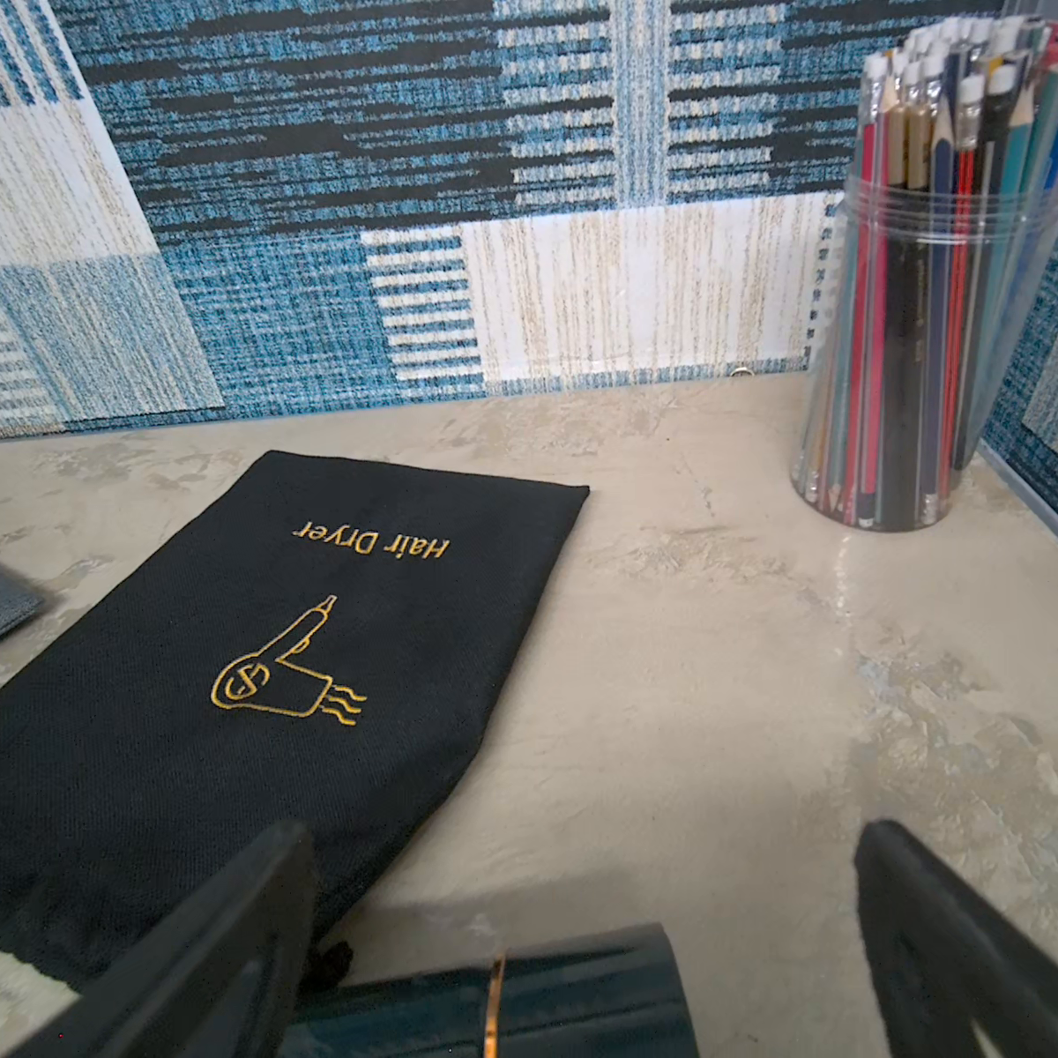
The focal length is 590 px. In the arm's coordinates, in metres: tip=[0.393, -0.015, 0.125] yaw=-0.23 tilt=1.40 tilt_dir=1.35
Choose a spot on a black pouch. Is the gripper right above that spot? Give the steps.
Black pouch: at (223, 696)
Going straight down, the gripper lands at: (605, 1001)
Error right in the picture ≈ -0.167 m
Error up in the picture ≈ 0.119 m
Picture right, in the arm's axes = (cos(yaw), sin(yaw)) = (cos(-0.23), sin(-0.23)) = (0.974, -0.228)
Picture up, in the arm's axes = (-sin(yaw), cos(yaw)) = (0.228, 0.974)
Move = error right × picture right + error up × picture up = -0.167 × (0.974, -0.228) + 0.119 × (0.228, 0.974) = (-0.136, 0.154) m
New position = tip + move = (0.393, -0.015) + (-0.136, 0.154) = (0.257, 0.139) m
Length of the move = √((-0.136)² + 0.154²) = 0.205 m
Lined up (within 0.02 m)? 0.205 ≥ 0.02, so no
